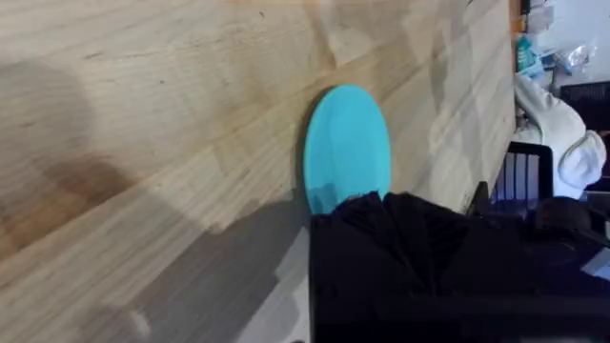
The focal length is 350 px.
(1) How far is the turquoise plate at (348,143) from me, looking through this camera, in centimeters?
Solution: 24.9 cm
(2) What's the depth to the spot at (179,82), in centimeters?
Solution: 15.0 cm
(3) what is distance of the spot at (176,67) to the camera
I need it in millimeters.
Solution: 149 mm
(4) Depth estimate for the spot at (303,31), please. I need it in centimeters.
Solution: 21.6 cm
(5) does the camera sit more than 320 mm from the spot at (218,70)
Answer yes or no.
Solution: No
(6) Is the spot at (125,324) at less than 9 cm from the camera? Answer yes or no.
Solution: No
